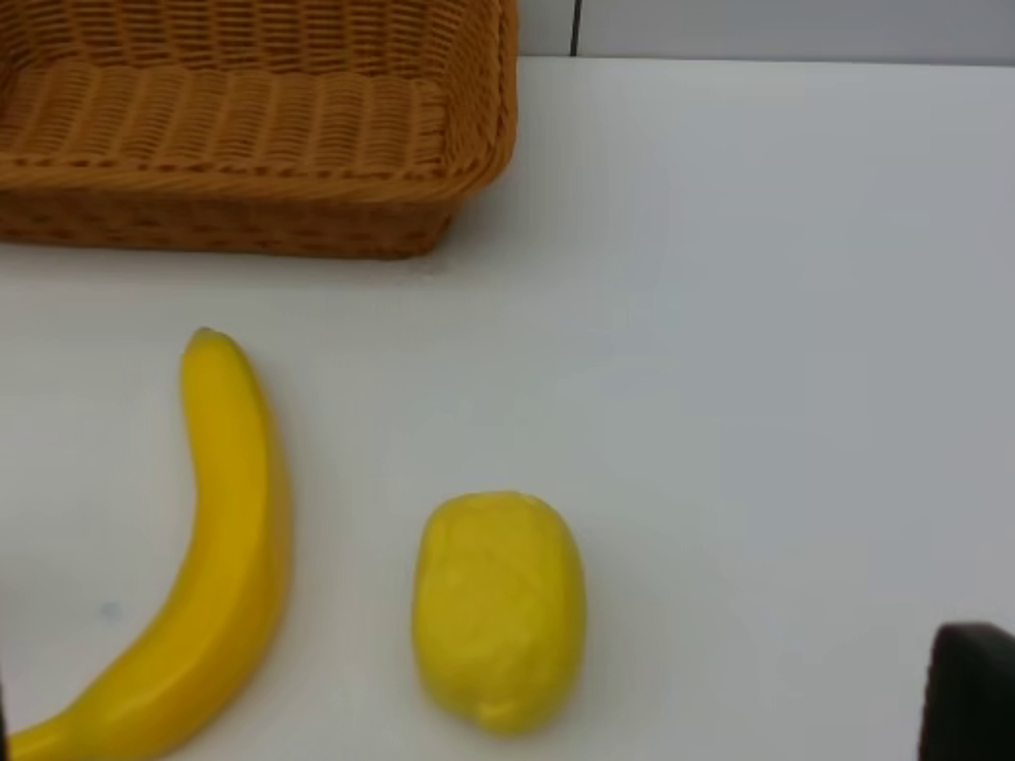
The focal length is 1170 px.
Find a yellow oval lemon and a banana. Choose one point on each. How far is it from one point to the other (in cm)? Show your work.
Yellow oval lemon: at (499, 573), depth: about 37.5 cm
Banana: at (196, 655), depth: about 38.5 cm
Offset across the image: about 10.3 cm
Depth offset = 38.5 - 37.5 = 1.0 cm
Distance = sqrt(offset across the image^2 + depth offset^2) = sqrt(10.3^2 + 1.0^2) = 10.3 cm
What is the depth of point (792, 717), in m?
0.399
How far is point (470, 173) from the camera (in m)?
0.491
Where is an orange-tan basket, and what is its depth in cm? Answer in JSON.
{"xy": [68, 94], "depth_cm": 63.1}
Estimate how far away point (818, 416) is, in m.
0.488
